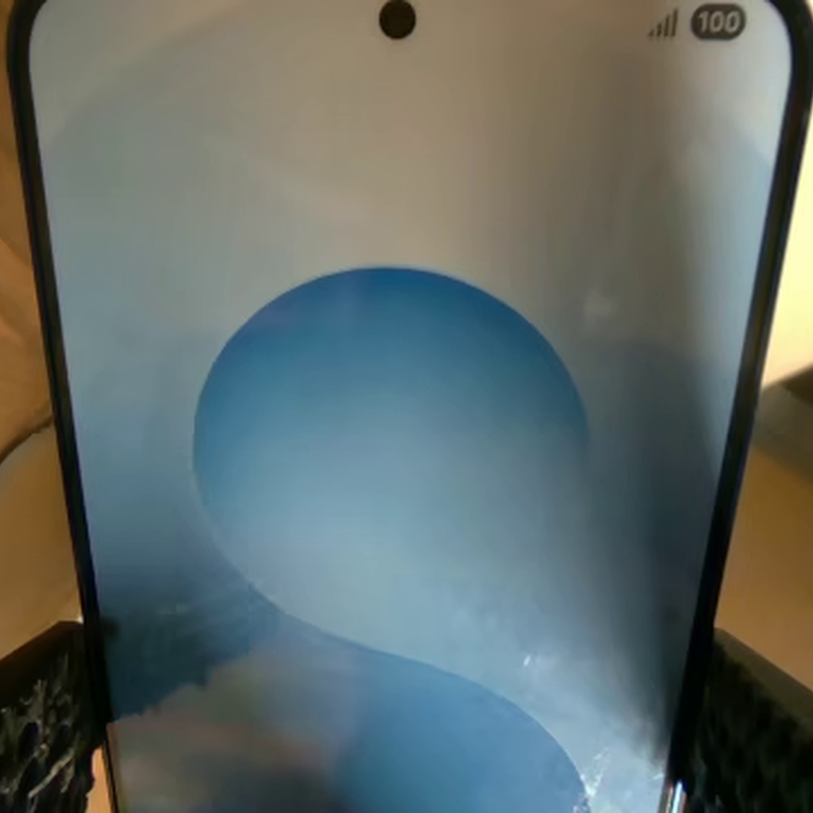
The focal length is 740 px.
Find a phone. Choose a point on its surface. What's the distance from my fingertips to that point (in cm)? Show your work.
Where the fingertips would meet: pixel (391, 667), depth ≈ 9.5 cm
Phone: pixel (409, 213), depth ≈ 7.2 cm
Forward = object depth - fingertip depth = 7.2 - 9.5 = -2.3 cm
Right of the fingertips ≈ 0.2 cm
Down from the fingertips ≈ -5.3 cm
Distance = √(forward² + right² + down²) = √((-2.3)² + 0.2² + (-5.3)²) = 5.8 cm
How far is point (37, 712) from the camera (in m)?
0.077
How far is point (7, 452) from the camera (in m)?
0.324
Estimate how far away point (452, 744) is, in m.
0.090
